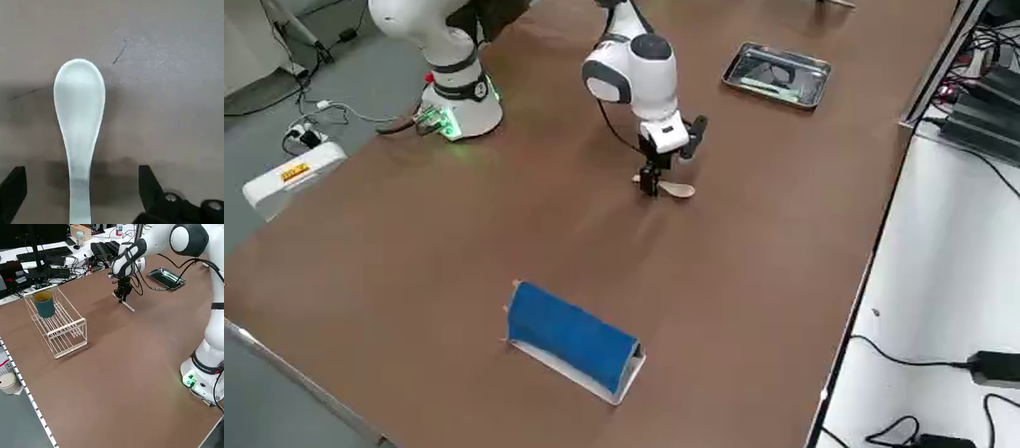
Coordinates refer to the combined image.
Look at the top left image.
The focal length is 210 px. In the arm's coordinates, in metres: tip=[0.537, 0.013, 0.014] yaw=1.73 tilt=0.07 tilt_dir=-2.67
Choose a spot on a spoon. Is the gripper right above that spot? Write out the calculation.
Spoon: pixel (79, 106)
Where the gripper would land: (84, 168)
Offset right in the picture: about -0.001 m
Offset up in the picture: about 0.049 m
Picture right, in the arm's axes = (cos(yaw), sin(yaw)) = (cos(1.73), sin(1.73)) = (-0.159, 0.987)
Picture up, in the arm's axes = (-sin(yaw), cos(yaw)) = (-0.987, -0.159)
Move = offset right * picture right + offset up * picture up = -0.001 * (-0.159, 0.987) + 0.049 * (-0.987, -0.159) = (-0.048, -0.009) m
Goal = tip + move = (0.537, 0.013) + (-0.048, -0.009) = (0.489, 0.004) m
Distance to move = sqrt((-0.048)^2 + (-0.009)^2) = 0.049 m
Lined up (within 0.02 m)? 0.049 >= 0.02, so no
